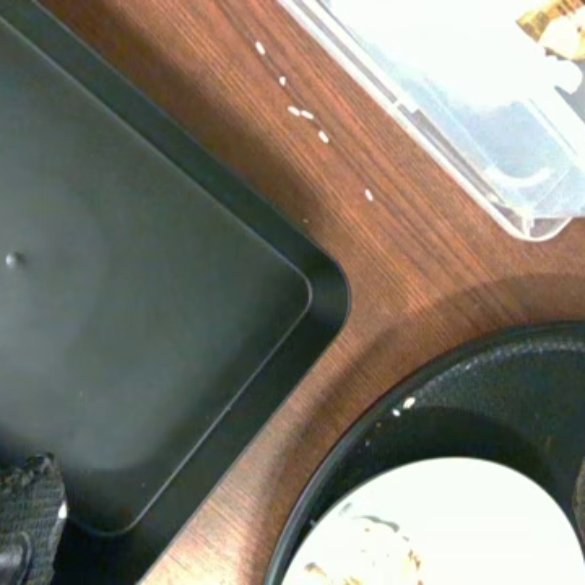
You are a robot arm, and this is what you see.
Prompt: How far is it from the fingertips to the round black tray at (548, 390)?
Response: 25.9 cm.

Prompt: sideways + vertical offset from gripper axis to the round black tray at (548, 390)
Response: Right: 13.4 cm; down: 11.9 cm.

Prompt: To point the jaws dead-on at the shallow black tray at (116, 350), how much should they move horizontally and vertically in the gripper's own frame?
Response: Left: 10.2 cm; down: 6.6 cm.

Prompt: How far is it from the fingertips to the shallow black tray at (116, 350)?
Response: 19.3 cm.

